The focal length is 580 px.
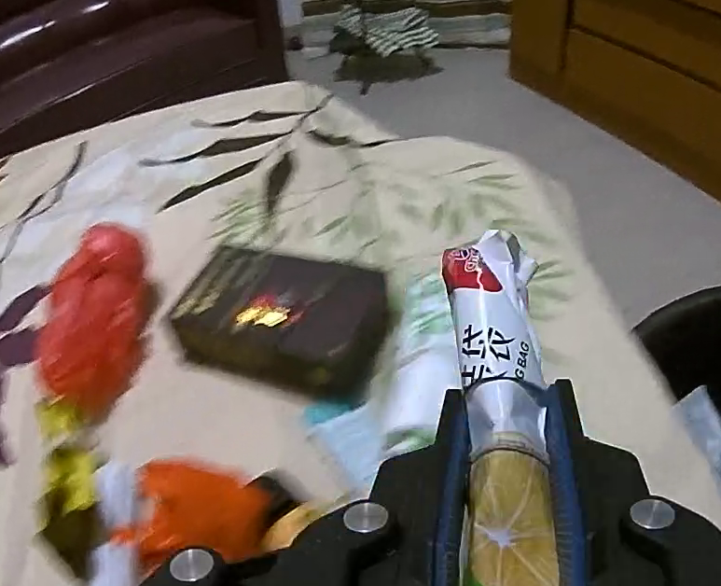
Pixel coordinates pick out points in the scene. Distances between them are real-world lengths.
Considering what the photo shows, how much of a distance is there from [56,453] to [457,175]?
0.261m

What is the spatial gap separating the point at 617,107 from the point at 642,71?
6.64 inches

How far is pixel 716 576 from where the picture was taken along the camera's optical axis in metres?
0.057

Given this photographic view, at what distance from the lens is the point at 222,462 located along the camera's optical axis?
8.27 inches

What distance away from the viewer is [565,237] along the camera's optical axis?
0.925 ft

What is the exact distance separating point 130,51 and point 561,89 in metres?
1.424

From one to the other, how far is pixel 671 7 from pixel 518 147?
0.594 m

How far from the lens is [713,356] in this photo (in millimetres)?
394

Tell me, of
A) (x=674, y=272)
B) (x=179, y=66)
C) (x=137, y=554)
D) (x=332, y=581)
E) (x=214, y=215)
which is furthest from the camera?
(x=179, y=66)

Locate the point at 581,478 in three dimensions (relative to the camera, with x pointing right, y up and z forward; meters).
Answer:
(0.034, -0.031, 0.085)

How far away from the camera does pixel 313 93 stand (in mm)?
522

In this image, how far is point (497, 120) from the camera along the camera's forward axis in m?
1.701

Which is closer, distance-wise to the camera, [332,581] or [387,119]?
[332,581]

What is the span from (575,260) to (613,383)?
78 mm

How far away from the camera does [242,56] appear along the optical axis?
1779 millimetres

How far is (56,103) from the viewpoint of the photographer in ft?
4.731

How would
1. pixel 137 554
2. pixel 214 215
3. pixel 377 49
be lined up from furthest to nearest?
pixel 377 49
pixel 214 215
pixel 137 554

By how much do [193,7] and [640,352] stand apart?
2.172 m

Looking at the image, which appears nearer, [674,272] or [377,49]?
[674,272]

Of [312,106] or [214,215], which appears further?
[312,106]

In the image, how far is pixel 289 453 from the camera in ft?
0.689

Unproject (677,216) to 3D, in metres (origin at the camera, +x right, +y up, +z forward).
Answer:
(0.763, 0.187, 1.230)

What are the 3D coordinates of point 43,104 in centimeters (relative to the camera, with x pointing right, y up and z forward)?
(-97.0, 51.7, 143.7)
